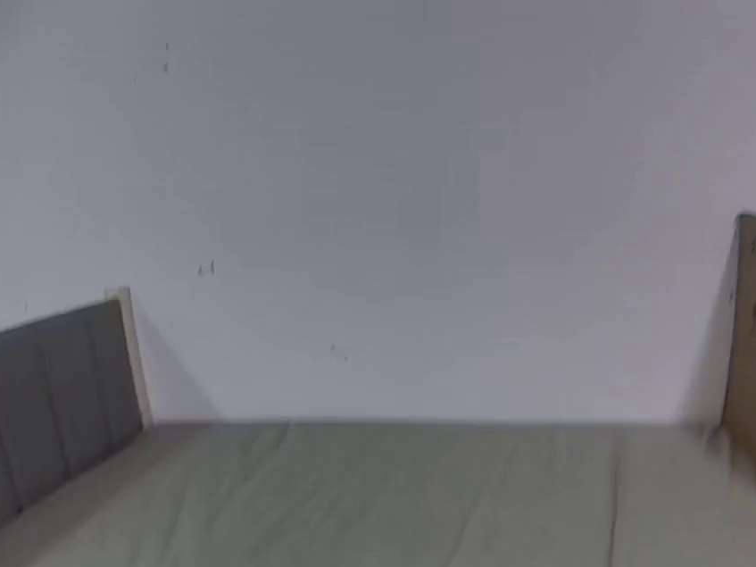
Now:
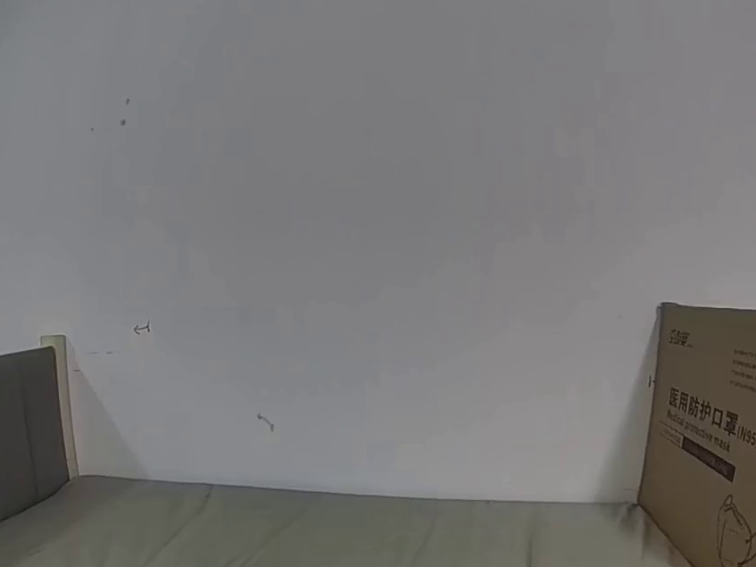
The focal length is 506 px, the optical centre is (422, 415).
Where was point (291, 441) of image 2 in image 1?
[366, 371]
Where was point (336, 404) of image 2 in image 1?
[410, 331]
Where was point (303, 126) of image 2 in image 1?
[351, 53]
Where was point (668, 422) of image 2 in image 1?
[753, 338]
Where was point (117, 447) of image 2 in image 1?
[190, 391]
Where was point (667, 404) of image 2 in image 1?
[750, 319]
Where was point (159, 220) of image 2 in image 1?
[213, 162]
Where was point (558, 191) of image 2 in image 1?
[624, 100]
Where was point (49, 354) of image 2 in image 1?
[114, 306]
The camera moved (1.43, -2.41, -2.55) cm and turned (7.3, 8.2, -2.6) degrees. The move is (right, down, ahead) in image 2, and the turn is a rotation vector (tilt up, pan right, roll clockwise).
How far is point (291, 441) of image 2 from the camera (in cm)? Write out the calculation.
Same point in image 1: (366, 371)
Lens distortion: small
Without the rotation = (366, 371) rotated by (-7.3, -8.2, 2.6) degrees = (292, 431)
Shift in y = 431 - 441 = -10 px
Pixels from centre = 431 - 415 = 16 px
Depth = (focal length * move down - pixels from centre * move ahead) / shift = (506 * (-2.41) - 16 * (-2.55)) / (-10) = (-1219.46 - (-40.8)) / (-10) = -1178.66 / (-10) = 117.9 cm
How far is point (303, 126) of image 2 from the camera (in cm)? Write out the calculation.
Same point in image 1: (351, 53)
Lens distortion: too large to triangulate
Estimated depth: about 102.1 cm
